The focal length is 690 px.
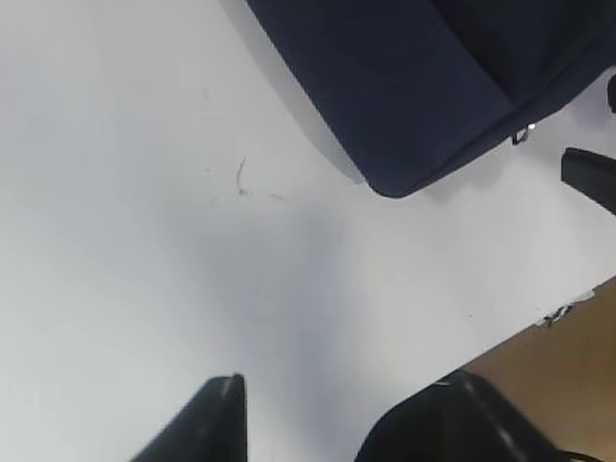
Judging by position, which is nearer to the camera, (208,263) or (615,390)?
(208,263)

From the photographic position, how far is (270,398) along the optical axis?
1.265 feet

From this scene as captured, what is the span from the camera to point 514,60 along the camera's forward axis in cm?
28.4

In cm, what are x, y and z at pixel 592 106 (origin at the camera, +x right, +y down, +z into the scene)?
(19.3, -8.4, 46.1)

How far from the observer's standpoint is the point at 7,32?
0.37 metres

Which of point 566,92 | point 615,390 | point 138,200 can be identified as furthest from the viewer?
point 615,390

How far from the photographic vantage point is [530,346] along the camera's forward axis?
4.164ft

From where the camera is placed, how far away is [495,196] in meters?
0.43

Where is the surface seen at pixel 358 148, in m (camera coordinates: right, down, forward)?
(0.027, -0.043, 0.361)

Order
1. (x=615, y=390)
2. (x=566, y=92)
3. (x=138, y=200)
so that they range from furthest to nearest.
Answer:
(x=615, y=390), (x=138, y=200), (x=566, y=92)

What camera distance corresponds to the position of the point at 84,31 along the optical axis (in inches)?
14.94

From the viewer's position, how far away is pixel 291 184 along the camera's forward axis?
400 millimetres

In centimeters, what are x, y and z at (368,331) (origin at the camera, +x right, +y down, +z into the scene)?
(3.6, 6.0, 40.4)

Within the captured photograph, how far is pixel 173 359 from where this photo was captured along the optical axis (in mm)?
374

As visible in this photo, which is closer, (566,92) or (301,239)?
(566,92)

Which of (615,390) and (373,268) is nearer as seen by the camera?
(373,268)

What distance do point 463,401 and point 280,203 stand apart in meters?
0.30

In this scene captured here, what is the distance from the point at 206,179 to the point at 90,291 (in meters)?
0.09

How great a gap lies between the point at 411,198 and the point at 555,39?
16.6cm

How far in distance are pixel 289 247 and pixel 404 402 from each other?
0.380 feet

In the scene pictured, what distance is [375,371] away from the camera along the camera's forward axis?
1.324ft

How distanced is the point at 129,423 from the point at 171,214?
113 mm

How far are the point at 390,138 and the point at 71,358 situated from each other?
19.8cm
